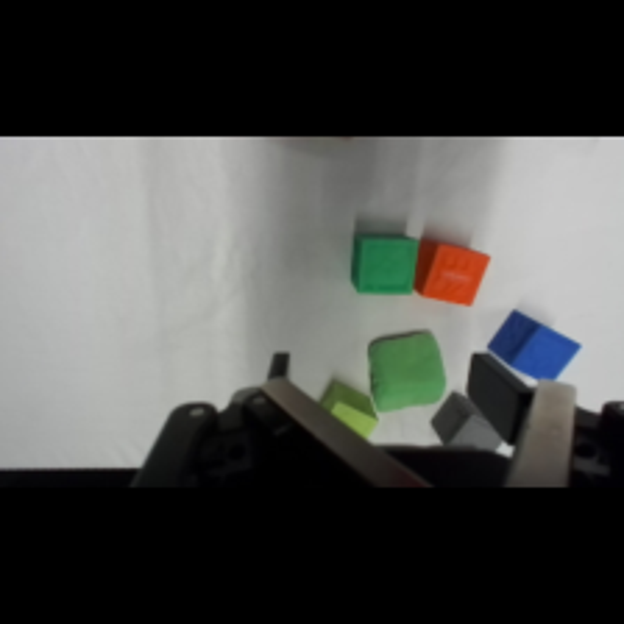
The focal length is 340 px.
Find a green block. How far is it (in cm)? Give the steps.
Pixel: (408, 371)
Edge pixels: (370, 378), (441, 365)
Span in the image = sqrt((441 - 370)^2 + (378 - 365)^2) = 72 px
Real span ≈ 8.1 cm
Distance from the camera = focal length * real span / span in the image = 340 * 8.1 / 72 = 38.2 cm
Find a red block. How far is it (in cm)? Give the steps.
Pixel: (452, 274)
Edge pixels: (418, 266), (481, 280)
Span in the image = sqrt((481 - 418)^2 + (280 - 266)^2) = 65 px
Real span ≈ 6.2 cm
Distance from the camera = focal length * real span / span in the image = 340 * 6.2 / 65 = 32.4 cm
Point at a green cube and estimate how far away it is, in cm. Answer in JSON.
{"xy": [349, 405], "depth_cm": 38.2}
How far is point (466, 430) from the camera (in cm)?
38.6
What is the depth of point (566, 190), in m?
0.362
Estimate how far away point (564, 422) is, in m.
0.089
